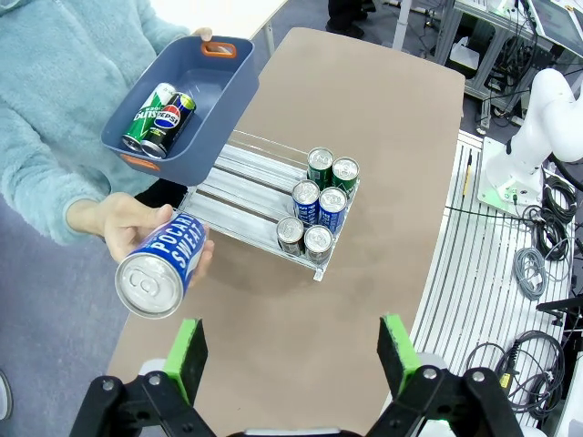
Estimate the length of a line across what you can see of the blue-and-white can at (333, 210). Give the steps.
Physical size ~ 4.5 cm
Edge pixels: (320, 210), (345, 211)
Size in the image = sqrt((345 - 320)**2 + (211 - 210)**2) = 25 px
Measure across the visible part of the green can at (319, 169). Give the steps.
Physical size ~ 4.6 cm
Edge pixels: (308, 169), (332, 169)
Size in the image = 332 - 308 = 24 px
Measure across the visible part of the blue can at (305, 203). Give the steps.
Physical size ~ 4.4 cm
Edge pixels: (294, 203), (318, 203)
Size in the image = 318 - 294 = 24 px
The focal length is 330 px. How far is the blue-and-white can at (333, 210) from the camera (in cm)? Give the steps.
Depth = focal length * physical size / size in the image = 330 * 4.5 / 25 = 59.4 cm
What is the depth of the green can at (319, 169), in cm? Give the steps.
Depth = focal length * physical size / size in the image = 330 * 4.6 / 24 = 63.2 cm
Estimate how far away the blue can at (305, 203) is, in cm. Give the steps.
Depth = focal length * physical size / size in the image = 330 * 4.4 / 24 = 60.5 cm
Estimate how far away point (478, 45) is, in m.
1.73
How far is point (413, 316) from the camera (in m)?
0.65
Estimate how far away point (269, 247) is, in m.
0.72
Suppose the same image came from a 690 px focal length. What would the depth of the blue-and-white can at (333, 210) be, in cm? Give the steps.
Depth = focal length * physical size / size in the image = 690 * 4.5 / 25 = 124.2 cm
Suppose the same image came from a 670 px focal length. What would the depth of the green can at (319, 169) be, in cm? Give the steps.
Depth = focal length * physical size / size in the image = 670 * 4.6 / 24 = 128.4 cm
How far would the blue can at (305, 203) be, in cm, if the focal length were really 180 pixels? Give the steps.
Depth = focal length * physical size / size in the image = 180 * 4.4 / 24 = 33.0 cm
